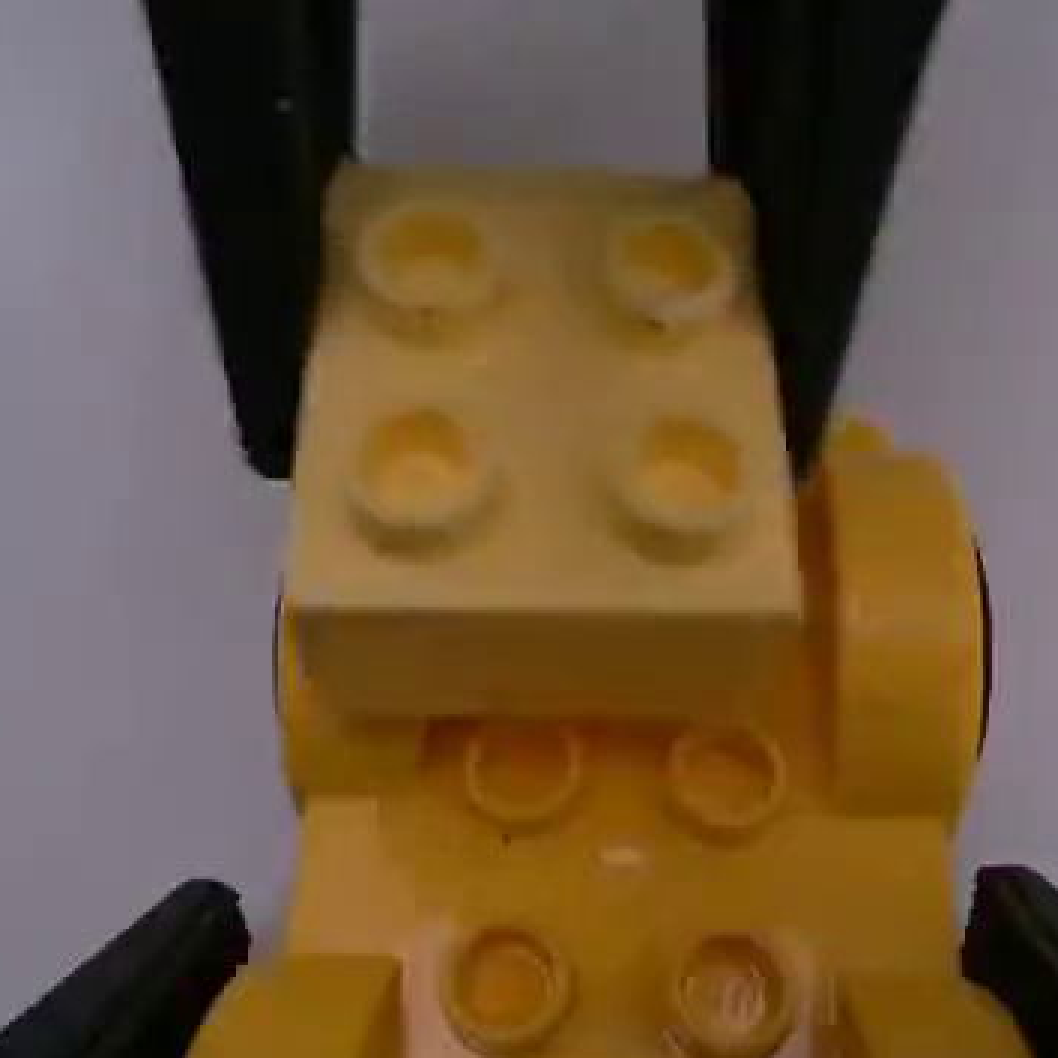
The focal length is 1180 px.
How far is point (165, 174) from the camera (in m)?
0.168
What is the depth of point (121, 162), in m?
0.170
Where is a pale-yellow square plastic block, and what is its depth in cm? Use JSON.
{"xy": [542, 476], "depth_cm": 7.5}
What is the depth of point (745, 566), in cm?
7.3
